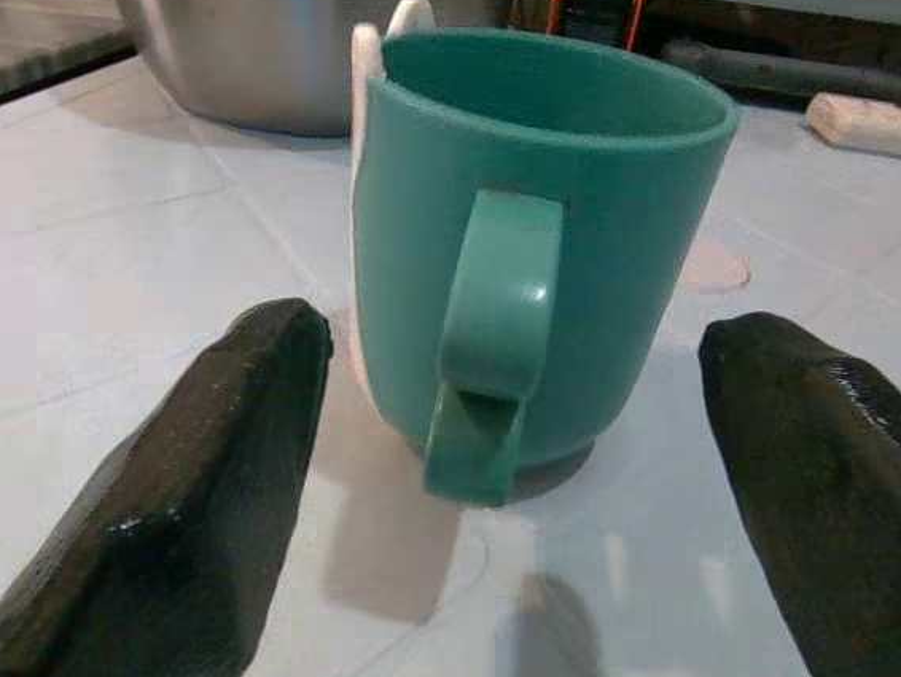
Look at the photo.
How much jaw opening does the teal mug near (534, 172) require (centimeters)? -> 6.8 cm, roughly.
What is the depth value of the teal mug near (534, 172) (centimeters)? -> It's about 10.5 cm away.
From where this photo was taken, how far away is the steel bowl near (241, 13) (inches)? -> Looks like 12.2 in.
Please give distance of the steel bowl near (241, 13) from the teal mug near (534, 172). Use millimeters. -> Roughly 261 mm in a straight line.
